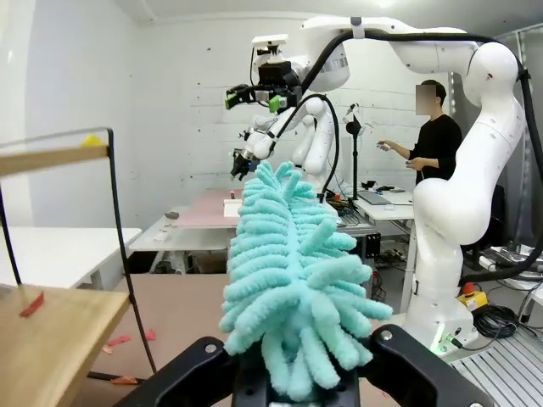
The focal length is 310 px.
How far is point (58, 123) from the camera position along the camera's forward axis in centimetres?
156.1

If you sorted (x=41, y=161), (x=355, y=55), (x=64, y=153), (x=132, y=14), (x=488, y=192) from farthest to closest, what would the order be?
(x=355, y=55) > (x=132, y=14) > (x=488, y=192) > (x=64, y=153) > (x=41, y=161)

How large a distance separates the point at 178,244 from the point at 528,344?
5.399ft

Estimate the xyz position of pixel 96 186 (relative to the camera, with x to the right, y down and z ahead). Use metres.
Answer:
(-1.448, -0.264, 2.145)

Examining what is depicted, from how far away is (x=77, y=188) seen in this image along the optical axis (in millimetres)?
1856

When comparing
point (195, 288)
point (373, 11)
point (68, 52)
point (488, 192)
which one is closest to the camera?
point (488, 192)

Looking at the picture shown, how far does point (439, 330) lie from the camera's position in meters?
0.575

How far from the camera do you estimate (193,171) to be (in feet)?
10.272

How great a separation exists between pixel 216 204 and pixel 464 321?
5.456ft

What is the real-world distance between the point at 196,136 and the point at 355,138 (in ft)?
5.753

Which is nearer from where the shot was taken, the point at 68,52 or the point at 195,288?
the point at 195,288

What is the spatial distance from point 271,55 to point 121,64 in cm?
268.7

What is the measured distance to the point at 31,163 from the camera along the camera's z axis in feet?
0.569

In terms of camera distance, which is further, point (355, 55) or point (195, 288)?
point (355, 55)

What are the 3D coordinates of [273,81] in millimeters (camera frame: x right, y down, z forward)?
(-8, -266, 552)

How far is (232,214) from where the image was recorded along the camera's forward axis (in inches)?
66.24

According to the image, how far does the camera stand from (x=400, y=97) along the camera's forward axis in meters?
3.191

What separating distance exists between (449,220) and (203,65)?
308.0 centimetres

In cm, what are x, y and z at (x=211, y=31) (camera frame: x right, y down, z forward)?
(-71.0, -201.6, 282.1)

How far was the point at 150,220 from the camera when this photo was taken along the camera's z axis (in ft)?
10.433

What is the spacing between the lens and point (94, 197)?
2108mm

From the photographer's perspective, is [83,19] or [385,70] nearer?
[83,19]

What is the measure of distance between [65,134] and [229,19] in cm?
221.0
